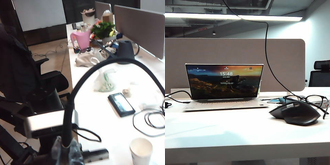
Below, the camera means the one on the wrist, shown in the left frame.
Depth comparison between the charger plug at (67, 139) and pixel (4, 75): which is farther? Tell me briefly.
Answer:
Of the two, the charger plug at (67, 139) and pixel (4, 75), the farther is pixel (4, 75).
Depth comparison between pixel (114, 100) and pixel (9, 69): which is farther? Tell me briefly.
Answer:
Of the two, pixel (114, 100) and pixel (9, 69), the farther is pixel (9, 69).
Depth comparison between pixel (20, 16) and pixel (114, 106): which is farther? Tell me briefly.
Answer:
Of the two, pixel (20, 16) and pixel (114, 106), the farther is pixel (20, 16).
